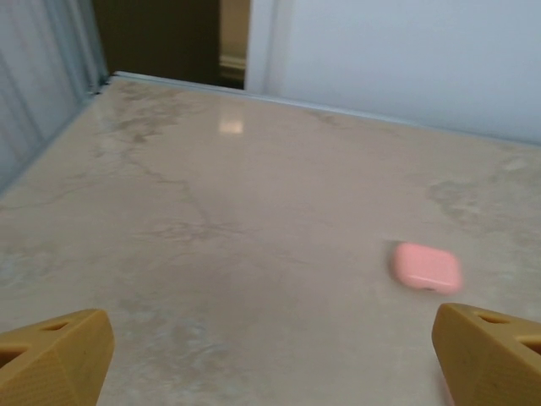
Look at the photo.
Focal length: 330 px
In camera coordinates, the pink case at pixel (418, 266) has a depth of 29.5 centimetres.
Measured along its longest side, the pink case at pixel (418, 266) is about 6.0 centimetres.
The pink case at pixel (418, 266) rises 2.1 centimetres from the table.
